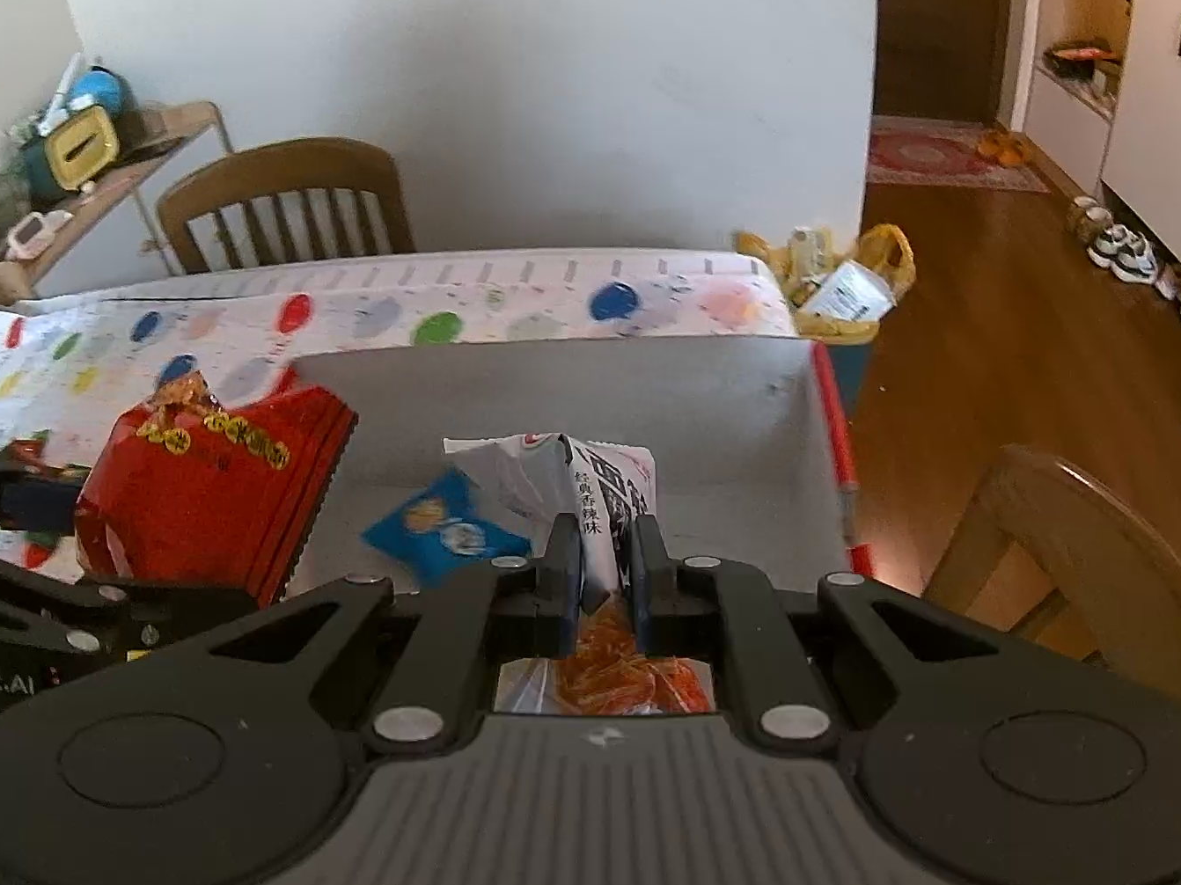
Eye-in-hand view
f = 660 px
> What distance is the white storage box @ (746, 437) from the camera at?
Around 334 millimeters.
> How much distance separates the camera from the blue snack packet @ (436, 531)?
Around 313 millimeters.
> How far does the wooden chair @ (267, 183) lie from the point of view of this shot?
Around 836 millimeters.
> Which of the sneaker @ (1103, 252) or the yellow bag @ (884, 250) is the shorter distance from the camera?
The yellow bag.
